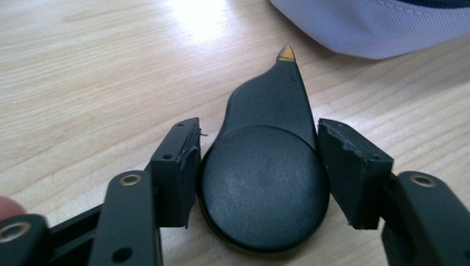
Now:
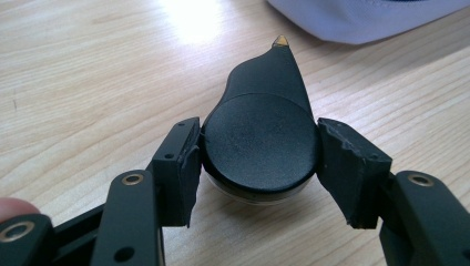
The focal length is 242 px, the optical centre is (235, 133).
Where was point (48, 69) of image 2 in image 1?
[3, 75]
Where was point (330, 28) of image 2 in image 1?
[345, 38]
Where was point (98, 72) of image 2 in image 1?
[62, 82]
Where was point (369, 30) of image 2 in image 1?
[394, 43]
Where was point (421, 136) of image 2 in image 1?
[456, 181]
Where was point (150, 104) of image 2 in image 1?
[120, 125]
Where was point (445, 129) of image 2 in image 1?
out of view
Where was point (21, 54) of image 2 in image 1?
out of view
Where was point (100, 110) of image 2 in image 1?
[59, 130]
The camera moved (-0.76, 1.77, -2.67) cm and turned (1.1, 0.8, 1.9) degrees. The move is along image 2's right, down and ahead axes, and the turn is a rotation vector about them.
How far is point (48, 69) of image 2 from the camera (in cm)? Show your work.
Match in image 1: (3, 75)
Lens distortion: small
With the camera's turn undone = (3, 75) rotated by (-1.1, -0.8, -1.9) degrees = (-4, 87)
Shift in x = -4 − 48 = -52 px
Pixels from centre = -4 − 235 = -239 px
Depth = (focal length × move right − pixels from centre × move ahead) / shift = (242 × (-0.76) − (-239) × (-2.67)) / (-52) = (-183.92 − 638.13) / (-52) = -822.05 / (-52) = 15.8 cm
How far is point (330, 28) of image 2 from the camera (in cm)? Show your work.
Match in image 1: (345, 38)
Lens distortion: small
With the camera's turn undone = (345, 38) rotated by (-1.1, -0.8, -1.9) degrees = (337, 40)
Shift in y = 40 − 28 = 12 px
Pixels from centre = 40 − 133 = -93 px
Depth = (focal length × move down − pixels from centre × move ahead) / shift = (242 × 1.77 − (-93) × (-2.67)) / 12 = (428.34 − 248.31) / 12 = 180.03 / 12 = 15.0 cm
